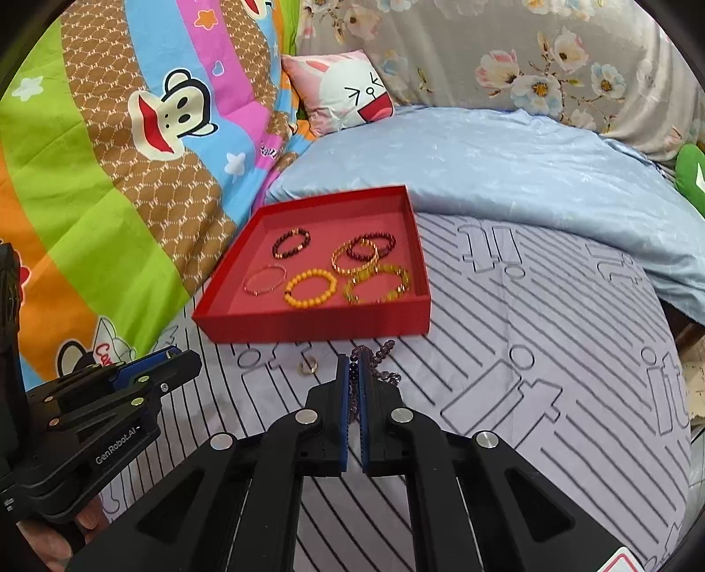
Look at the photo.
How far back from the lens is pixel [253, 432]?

0.206m.

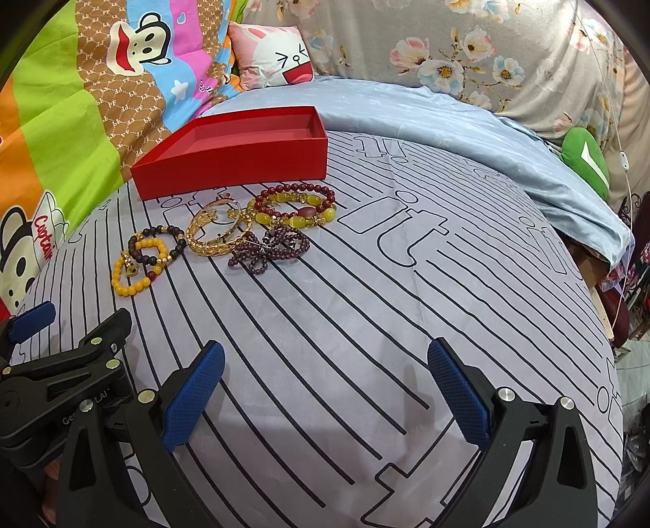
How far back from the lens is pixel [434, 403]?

0.114m.

